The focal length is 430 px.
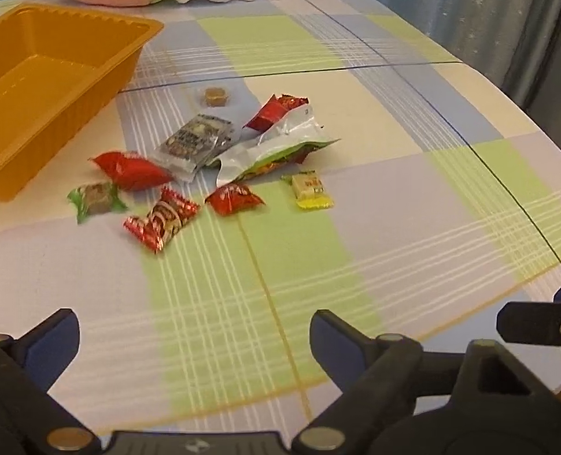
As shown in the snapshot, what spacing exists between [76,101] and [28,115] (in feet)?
0.318

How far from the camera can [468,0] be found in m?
1.155

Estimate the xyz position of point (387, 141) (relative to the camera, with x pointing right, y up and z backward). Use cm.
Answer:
(11.3, 8.8, -43.4)

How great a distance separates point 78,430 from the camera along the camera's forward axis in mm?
58

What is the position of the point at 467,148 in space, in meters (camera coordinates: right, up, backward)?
(0.215, 0.085, -0.452)

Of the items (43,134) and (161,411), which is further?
(43,134)

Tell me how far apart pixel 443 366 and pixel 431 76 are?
55.0cm

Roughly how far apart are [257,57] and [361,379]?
495mm

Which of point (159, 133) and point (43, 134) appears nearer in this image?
point (43, 134)

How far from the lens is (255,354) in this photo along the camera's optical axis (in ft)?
0.859

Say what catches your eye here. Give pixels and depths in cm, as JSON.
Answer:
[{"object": "silver-black pack", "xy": [196, 142], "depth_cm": 35.3}, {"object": "red striped candy", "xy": [163, 219], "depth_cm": 30.2}, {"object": "empty orange tray", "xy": [8, 100], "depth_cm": 38.8}, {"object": "small brown cup", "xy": [214, 96], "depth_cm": 42.8}, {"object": "checked tablecloth", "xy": [324, 261], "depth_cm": 31.9}, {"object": "opened foil bag", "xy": [273, 149], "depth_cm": 35.6}]

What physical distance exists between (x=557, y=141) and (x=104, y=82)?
4.621 ft

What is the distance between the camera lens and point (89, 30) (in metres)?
0.418

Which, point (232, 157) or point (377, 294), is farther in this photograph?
point (232, 157)

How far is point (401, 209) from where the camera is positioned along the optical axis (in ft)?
1.214

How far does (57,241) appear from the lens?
290 mm

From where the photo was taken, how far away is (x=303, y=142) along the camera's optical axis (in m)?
0.356

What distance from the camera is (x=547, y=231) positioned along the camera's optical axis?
0.383 metres
